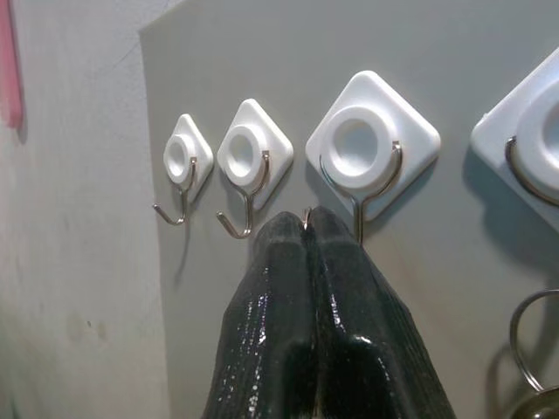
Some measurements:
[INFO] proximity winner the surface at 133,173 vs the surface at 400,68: the surface at 400,68
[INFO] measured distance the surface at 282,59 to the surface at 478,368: 0.127 m
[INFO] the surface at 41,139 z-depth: 0.442 m
